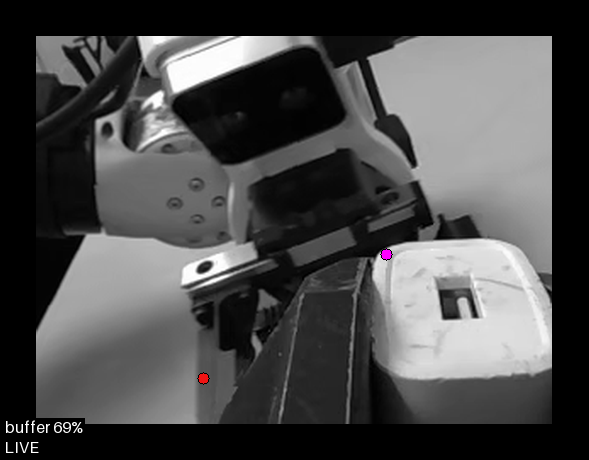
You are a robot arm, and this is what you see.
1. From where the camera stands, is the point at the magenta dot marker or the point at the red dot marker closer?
point at the magenta dot marker
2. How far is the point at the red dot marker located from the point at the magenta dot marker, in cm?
10.8
